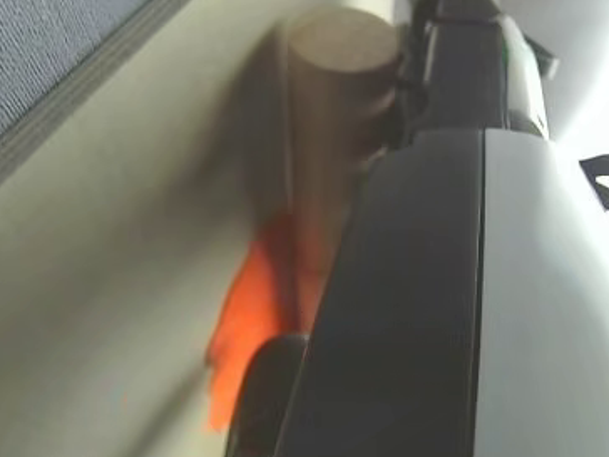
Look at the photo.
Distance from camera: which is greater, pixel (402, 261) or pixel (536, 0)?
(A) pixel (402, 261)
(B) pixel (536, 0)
B
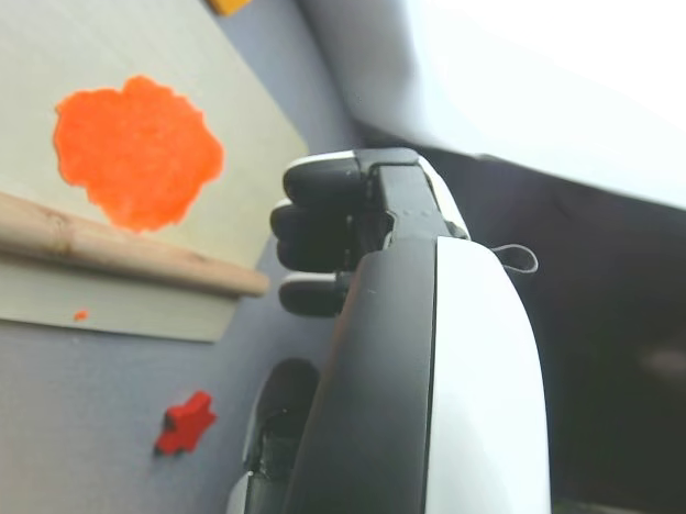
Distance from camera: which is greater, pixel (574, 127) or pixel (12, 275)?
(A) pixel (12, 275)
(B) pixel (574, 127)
B
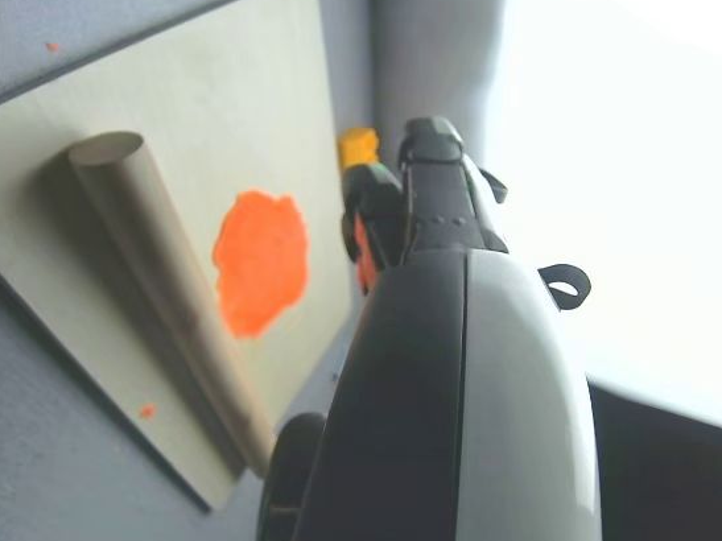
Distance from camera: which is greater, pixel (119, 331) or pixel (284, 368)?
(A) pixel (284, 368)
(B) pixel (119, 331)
A
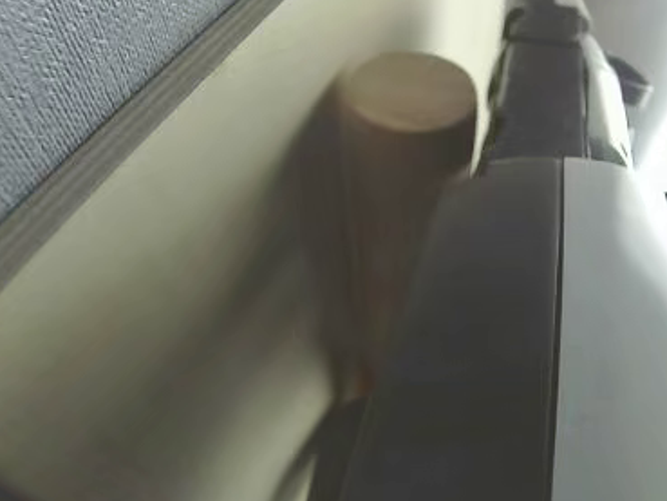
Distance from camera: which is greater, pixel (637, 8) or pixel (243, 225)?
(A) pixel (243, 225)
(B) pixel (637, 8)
B
